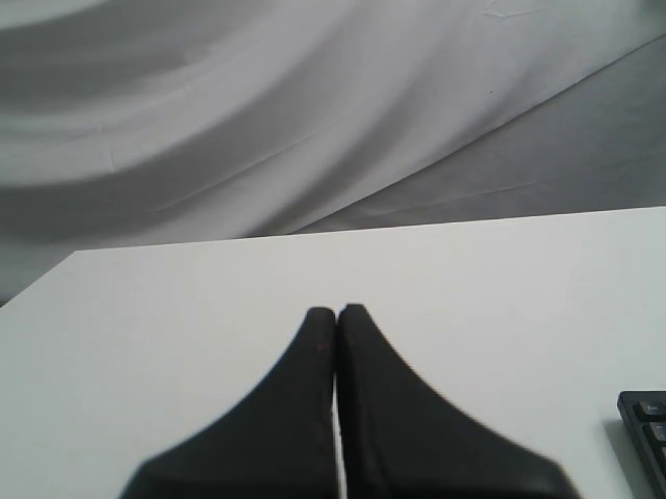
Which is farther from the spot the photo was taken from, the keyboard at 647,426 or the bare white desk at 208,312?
It's the bare white desk.
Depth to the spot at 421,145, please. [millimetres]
Maybe 1145 mm.
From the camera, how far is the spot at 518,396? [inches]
14.1 in, roughly.
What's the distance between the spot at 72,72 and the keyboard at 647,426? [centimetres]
About 114.2 cm apart.
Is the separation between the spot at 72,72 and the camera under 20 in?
Nope
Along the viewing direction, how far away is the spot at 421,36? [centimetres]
I'd estimate 104.5 cm.
